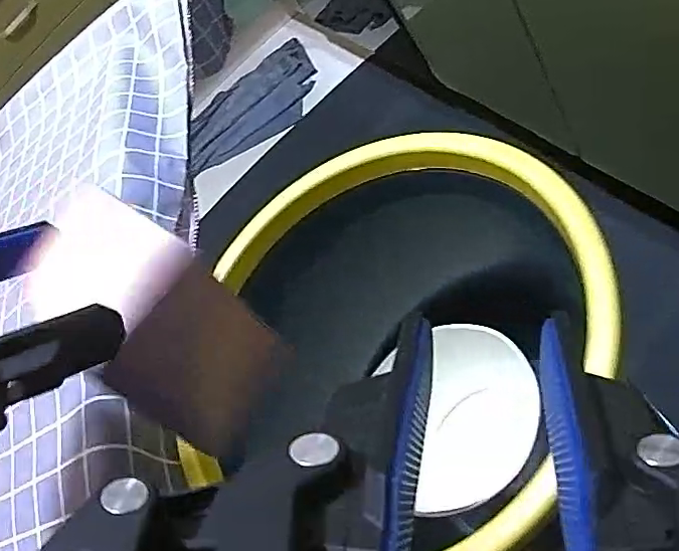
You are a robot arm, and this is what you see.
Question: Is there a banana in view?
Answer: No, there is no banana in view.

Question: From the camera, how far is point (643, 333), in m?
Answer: ~0.836 m

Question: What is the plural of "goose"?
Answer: Geese

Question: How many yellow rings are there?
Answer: There is one yellow ring.

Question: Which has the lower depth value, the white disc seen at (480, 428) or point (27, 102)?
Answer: the white disc seen at (480, 428)

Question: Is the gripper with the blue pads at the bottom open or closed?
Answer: Open

